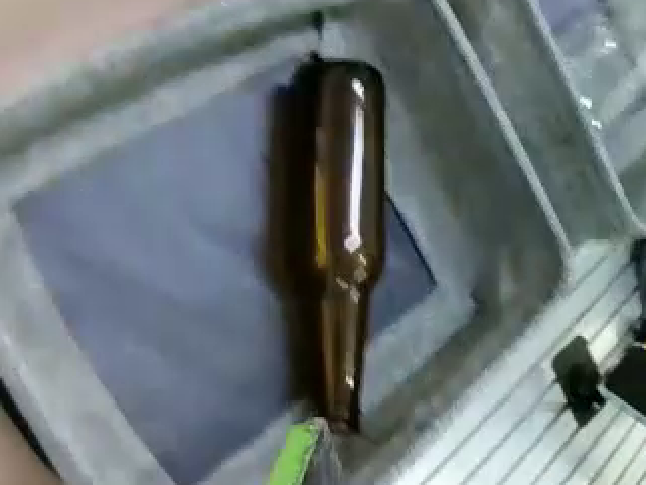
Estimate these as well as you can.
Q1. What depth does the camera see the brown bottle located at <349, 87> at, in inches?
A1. The brown bottle located at <349, 87> sits about 14.7 inches away.

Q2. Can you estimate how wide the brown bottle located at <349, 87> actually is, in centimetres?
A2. 3.6 centimetres, roughly.

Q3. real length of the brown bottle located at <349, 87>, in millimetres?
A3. 190 millimetres end to end.

